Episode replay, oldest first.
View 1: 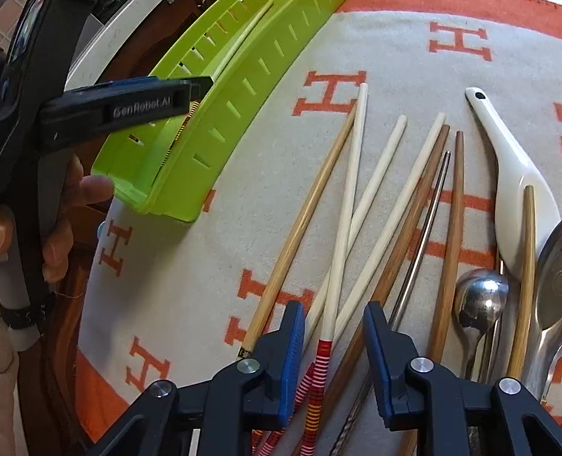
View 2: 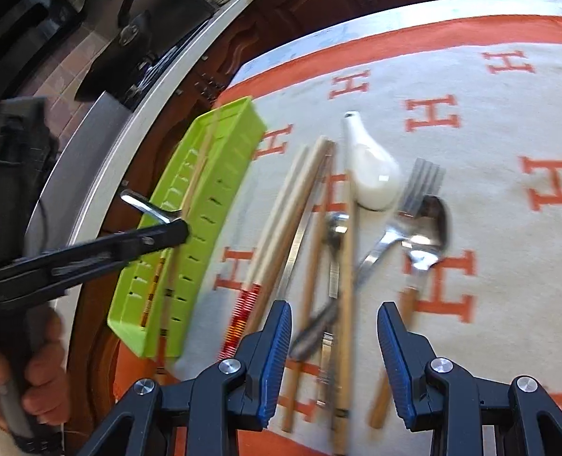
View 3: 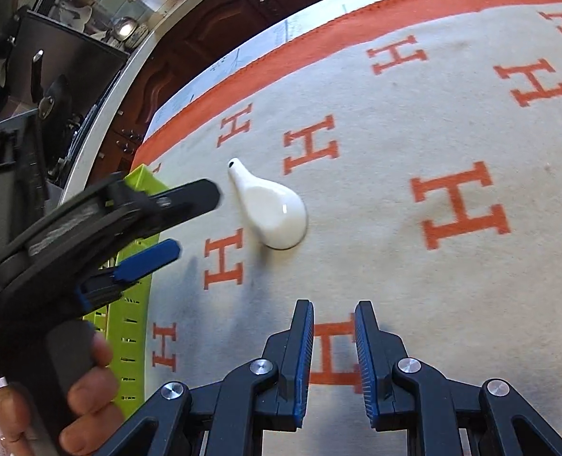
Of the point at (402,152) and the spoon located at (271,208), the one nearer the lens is the point at (402,152).
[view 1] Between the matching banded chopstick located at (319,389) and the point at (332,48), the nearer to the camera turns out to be the matching banded chopstick located at (319,389).
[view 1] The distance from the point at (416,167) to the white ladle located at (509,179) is 5.0 cm.
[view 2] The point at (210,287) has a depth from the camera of 27.7 cm.
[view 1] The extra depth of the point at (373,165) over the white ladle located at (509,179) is 5.1 cm.
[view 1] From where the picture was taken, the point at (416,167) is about 13.8 cm away.
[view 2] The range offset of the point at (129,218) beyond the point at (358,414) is 35.1 cm.
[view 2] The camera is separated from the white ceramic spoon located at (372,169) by 20.4 cm.
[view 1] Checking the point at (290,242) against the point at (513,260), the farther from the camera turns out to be the point at (290,242).
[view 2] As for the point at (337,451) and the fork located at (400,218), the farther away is the fork located at (400,218).
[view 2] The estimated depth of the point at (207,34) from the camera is 61.2 cm.
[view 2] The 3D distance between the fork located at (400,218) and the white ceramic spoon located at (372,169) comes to 4.2 cm.
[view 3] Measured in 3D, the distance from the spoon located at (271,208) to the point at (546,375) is 19.0 cm.
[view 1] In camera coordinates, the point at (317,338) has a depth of 13.7 cm.
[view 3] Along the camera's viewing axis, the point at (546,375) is 7.8 cm out.
